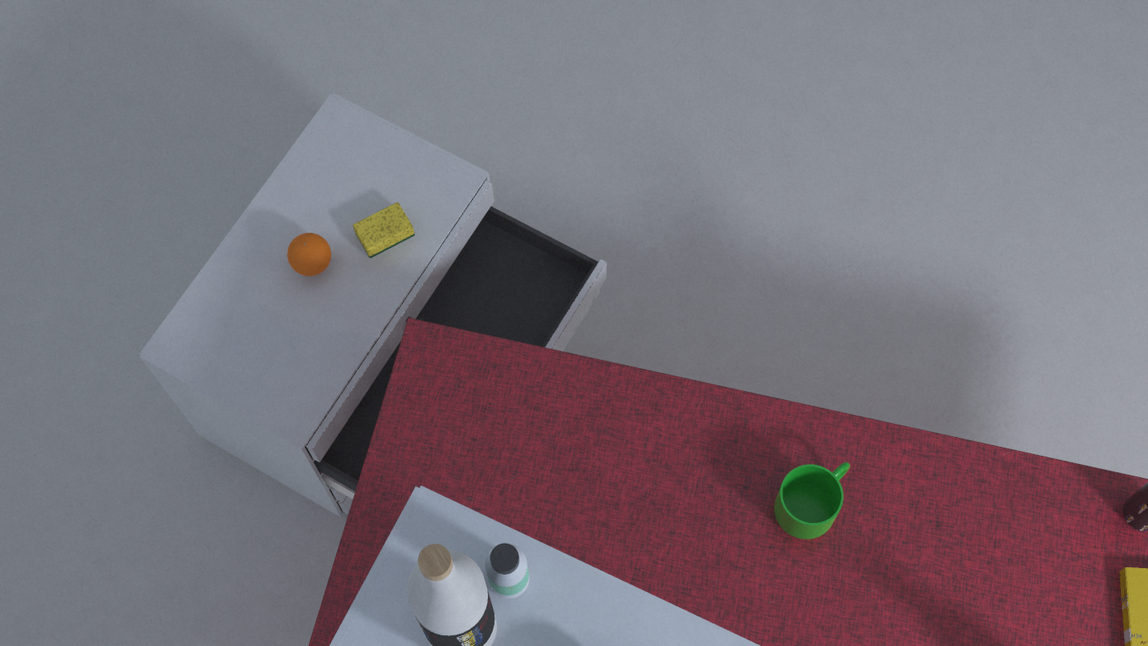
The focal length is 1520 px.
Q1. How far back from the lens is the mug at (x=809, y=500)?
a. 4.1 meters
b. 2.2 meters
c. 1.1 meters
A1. b.

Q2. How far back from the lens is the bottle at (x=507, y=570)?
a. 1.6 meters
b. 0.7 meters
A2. a.

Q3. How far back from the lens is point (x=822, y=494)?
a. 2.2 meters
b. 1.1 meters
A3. a.

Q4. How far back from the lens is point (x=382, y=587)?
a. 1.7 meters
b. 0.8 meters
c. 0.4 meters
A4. a.

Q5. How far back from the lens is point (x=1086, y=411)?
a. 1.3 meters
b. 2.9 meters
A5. b.

